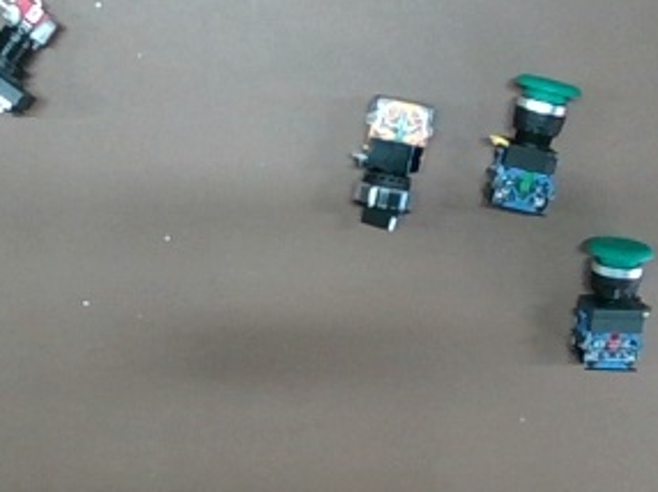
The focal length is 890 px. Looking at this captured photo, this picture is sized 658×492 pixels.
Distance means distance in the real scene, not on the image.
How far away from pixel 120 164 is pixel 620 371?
0.343 m

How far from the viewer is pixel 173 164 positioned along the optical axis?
1.774 feet

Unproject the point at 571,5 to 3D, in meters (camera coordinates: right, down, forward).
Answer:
(0.142, -0.142, 0.529)

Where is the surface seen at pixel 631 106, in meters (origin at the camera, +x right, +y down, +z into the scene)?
(0.182, -0.084, 0.544)

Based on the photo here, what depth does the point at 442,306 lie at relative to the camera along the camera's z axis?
567mm

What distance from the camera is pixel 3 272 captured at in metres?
0.551

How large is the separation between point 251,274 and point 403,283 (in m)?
0.095

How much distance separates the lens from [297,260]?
55.7 centimetres

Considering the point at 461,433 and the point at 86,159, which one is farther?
the point at 461,433

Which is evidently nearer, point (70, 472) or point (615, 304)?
point (615, 304)

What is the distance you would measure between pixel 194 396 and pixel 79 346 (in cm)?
8.1

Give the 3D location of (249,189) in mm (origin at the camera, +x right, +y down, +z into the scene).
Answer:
(-49, -35, 546)

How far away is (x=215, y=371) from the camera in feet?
1.873

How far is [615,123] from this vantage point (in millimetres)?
546

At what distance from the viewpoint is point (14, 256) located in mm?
549

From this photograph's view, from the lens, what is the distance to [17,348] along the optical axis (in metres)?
0.563

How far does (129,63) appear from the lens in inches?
20.71

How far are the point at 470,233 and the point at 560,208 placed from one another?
0.057m

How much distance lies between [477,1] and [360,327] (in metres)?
0.211

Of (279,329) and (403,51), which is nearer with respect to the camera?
(403,51)

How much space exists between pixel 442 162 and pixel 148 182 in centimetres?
18.0
